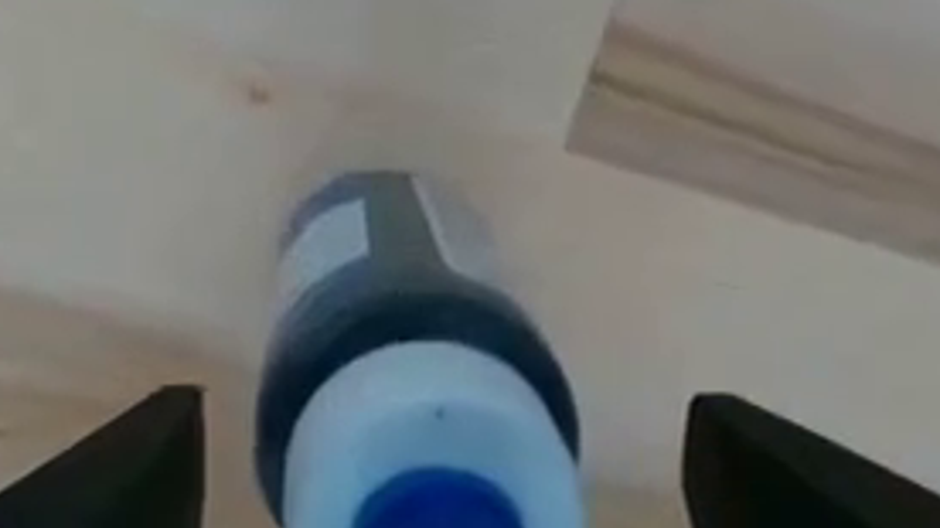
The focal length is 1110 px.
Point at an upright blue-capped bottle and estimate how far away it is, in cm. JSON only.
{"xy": [410, 430], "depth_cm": 9.8}
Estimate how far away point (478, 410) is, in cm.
9.9
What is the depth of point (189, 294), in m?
0.191
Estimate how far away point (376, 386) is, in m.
0.102
